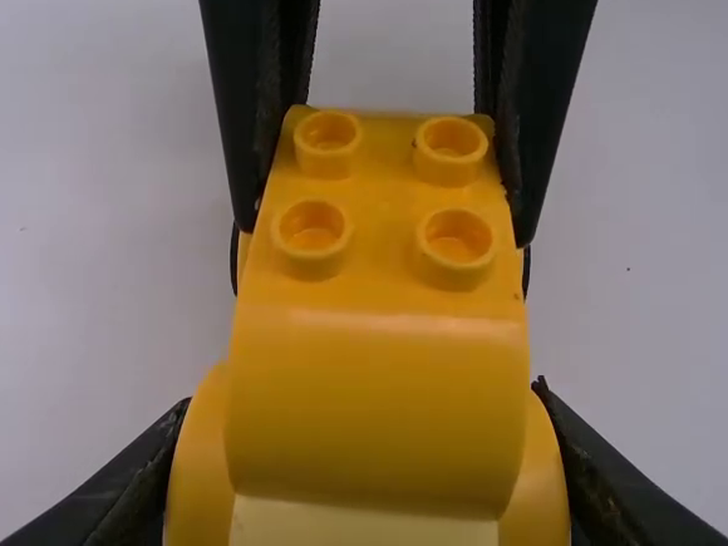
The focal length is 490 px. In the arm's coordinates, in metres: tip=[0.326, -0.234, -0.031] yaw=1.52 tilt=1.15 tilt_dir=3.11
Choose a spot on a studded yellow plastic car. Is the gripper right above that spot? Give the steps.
Studded yellow plastic car: pixel (378, 407)
Where the gripper would land: (342, 427)
Gap right in the image ≈ 0.007 m
Gap up in the image ≈ -0.012 m (measured in the arm's xy plane; from this camera angle, the point appears above the landing spot)
Image right, in the arm's axes = (cos(yaw), sin(yaw)) = (cos(1.52), sin(1.52)) = (0.051, 0.999)
Image up, in the arm's axes = (-sin(yaw), cos(yaw)) = (-0.999, 0.051)
Move = gap right · image right + gap up · image up = 0.007 · (0.051, 0.999) + (-0.012) · (-0.999, 0.051) = (0.012, 0.006) m
Target = tip + move = (0.326, -0.234) + (0.012, 0.006) = (0.338, -0.228) m
Length of the move = √(0.012² + 0.006²) = 0.013 m
Lined up (within 0.02 m)? 0.013 < 0.02, so yes
